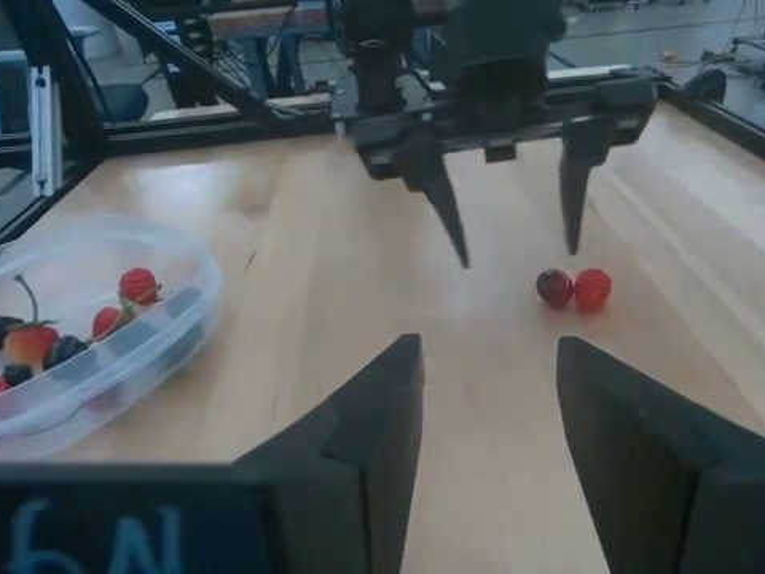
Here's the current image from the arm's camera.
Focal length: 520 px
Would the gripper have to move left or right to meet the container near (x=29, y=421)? left
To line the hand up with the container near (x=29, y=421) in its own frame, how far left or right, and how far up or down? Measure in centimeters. left 19.9 centimeters / down 8.5 centimeters
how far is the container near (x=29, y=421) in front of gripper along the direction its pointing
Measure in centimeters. about 10.5 centimeters
